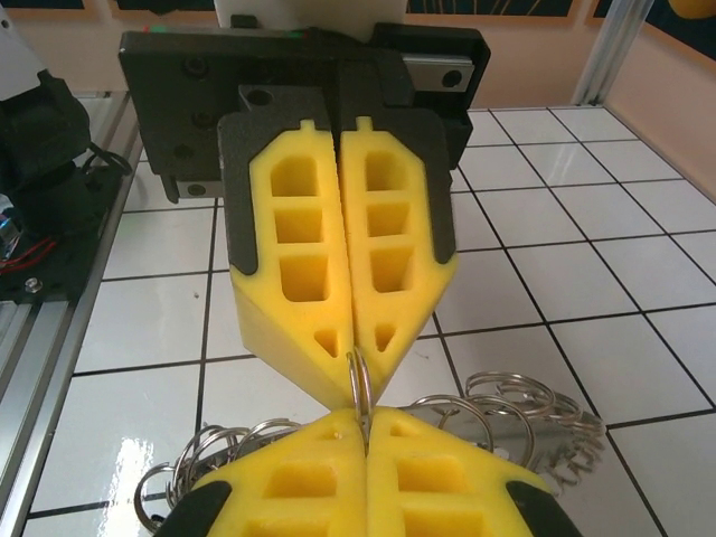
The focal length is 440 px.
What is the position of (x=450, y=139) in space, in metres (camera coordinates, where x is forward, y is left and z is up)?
(0.151, -0.032, 0.046)

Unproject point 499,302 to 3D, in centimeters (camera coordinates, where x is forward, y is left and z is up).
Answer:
(41.4, -13.3, -2.8)

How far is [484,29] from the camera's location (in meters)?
0.675

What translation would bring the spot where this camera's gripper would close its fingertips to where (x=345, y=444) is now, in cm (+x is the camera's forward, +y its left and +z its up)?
(-1.8, 0.4, 0.5)

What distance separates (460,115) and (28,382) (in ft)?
1.196

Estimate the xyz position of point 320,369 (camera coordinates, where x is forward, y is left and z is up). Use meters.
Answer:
(0.093, 0.008, -0.020)

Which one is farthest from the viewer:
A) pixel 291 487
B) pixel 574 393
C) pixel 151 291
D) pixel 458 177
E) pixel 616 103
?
pixel 616 103

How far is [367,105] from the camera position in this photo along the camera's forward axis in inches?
4.36

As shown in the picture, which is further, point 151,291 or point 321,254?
point 151,291

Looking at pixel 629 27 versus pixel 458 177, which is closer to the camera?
pixel 458 177

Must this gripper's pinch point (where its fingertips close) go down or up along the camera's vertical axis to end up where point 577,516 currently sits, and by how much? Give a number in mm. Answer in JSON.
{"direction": "down", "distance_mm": 126}

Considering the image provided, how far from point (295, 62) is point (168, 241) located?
1.237 ft

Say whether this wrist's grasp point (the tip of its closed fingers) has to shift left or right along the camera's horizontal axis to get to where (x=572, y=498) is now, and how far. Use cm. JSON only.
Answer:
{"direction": "right", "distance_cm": 14.3}

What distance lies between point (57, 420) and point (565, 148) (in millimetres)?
655

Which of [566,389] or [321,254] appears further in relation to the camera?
[566,389]

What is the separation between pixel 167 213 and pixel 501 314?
36.0 cm

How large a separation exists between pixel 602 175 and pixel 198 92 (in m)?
0.591

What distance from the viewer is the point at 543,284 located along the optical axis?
433mm

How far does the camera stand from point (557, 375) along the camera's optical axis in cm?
36.3

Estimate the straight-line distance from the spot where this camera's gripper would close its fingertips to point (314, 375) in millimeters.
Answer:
17

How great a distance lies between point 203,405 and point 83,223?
0.763 ft

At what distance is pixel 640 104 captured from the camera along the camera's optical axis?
69.0cm

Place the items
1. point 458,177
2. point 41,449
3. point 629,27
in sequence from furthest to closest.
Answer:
point 629,27 > point 458,177 > point 41,449

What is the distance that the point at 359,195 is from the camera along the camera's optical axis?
0.340ft

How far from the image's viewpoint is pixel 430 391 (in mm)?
347

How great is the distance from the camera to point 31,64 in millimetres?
336

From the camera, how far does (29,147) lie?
34.5cm
